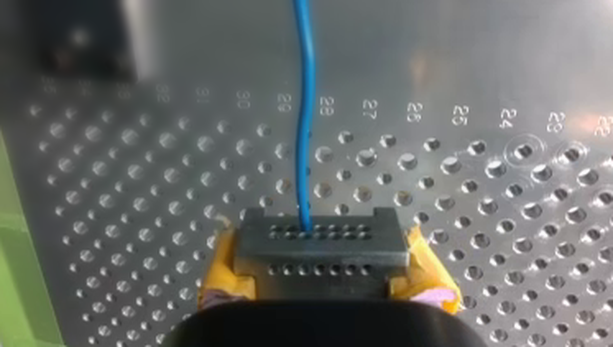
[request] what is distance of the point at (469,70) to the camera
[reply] 21.1 cm.
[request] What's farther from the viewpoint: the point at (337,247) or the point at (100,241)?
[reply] The point at (100,241).
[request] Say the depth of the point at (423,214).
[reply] 24.8 cm.
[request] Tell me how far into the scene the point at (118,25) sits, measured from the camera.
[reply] 22.4 cm.
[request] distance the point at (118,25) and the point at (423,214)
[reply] 16.9 cm.
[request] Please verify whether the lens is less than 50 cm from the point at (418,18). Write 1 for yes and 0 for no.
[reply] 1
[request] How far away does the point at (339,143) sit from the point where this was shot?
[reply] 23.7 cm.
